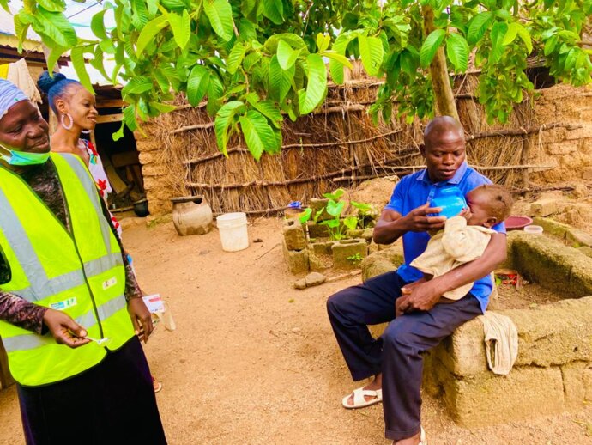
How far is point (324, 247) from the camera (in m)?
4.934
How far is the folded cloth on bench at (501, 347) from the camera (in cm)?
190.5
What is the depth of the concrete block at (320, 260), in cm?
471.9
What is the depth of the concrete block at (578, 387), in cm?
204.7
